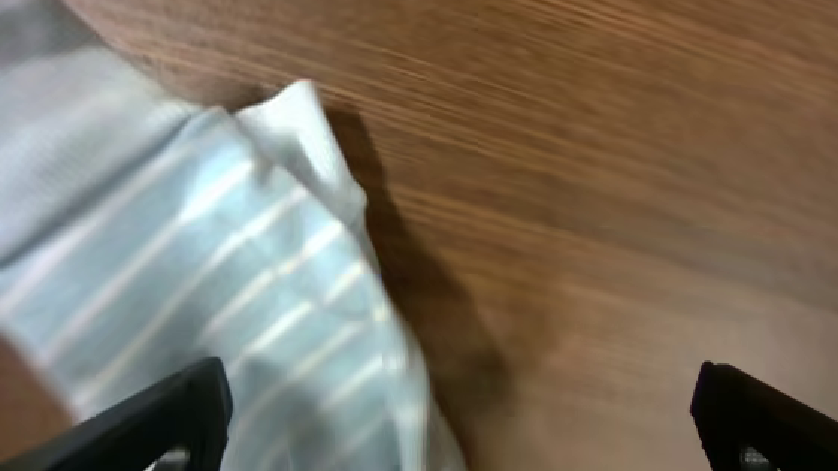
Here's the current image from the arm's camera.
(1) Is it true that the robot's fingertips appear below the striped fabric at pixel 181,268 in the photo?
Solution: yes
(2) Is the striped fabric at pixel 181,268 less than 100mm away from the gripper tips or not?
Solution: yes
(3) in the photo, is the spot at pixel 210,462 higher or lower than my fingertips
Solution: lower
